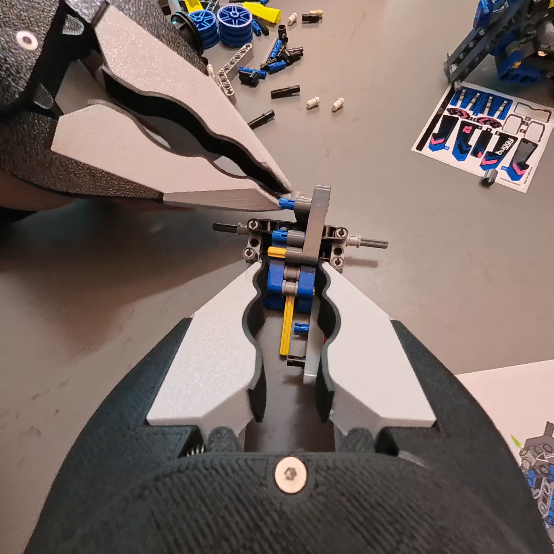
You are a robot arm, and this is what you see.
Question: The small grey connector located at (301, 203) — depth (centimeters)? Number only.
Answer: 13.4

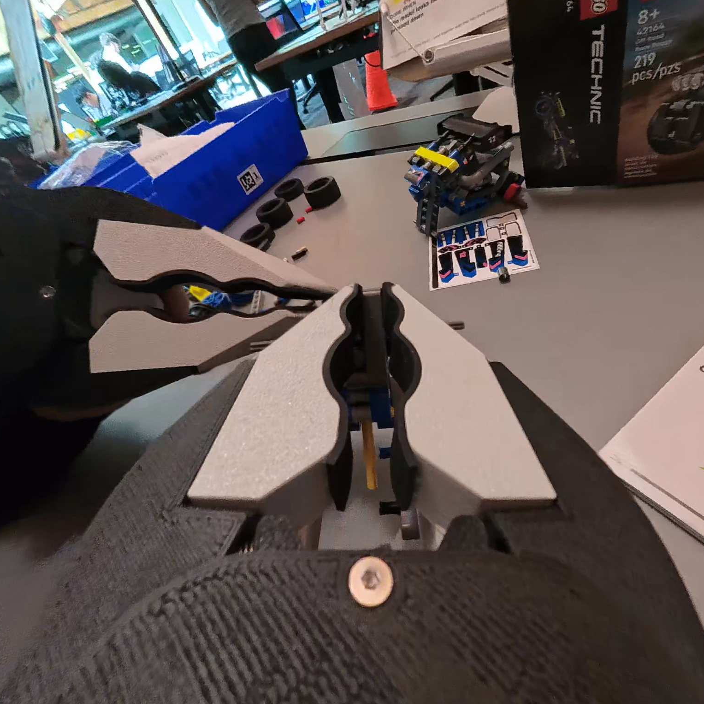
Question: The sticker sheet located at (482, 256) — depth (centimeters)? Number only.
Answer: 28.3

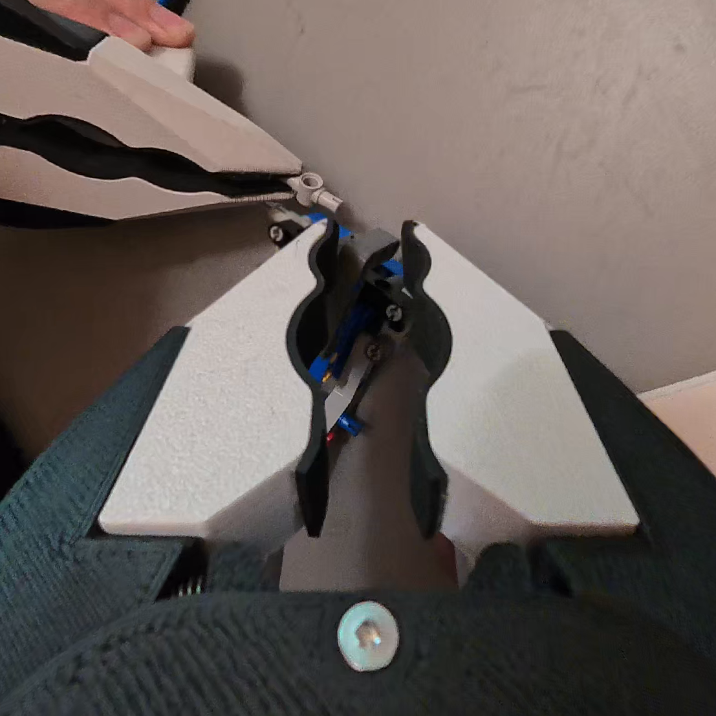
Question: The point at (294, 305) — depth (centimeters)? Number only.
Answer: 9.9

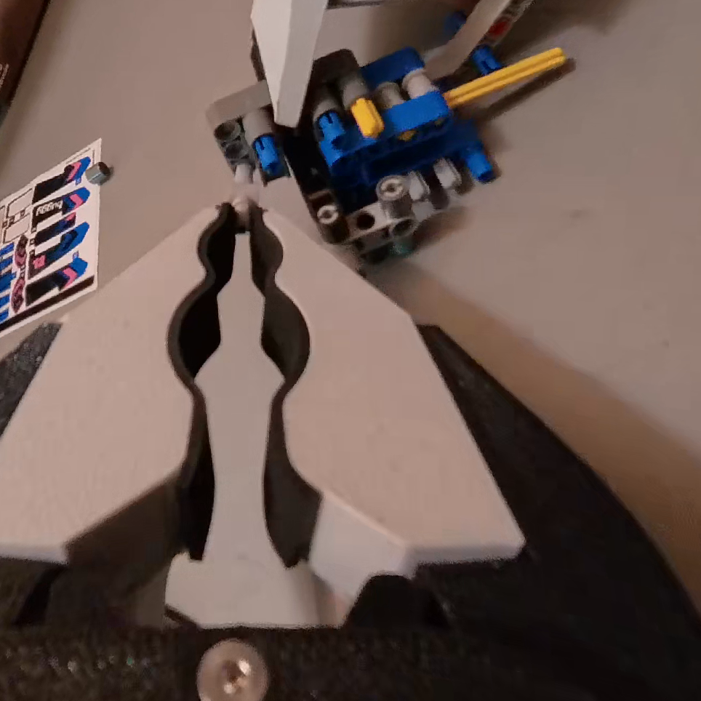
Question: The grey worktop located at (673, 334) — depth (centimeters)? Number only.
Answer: 13.1

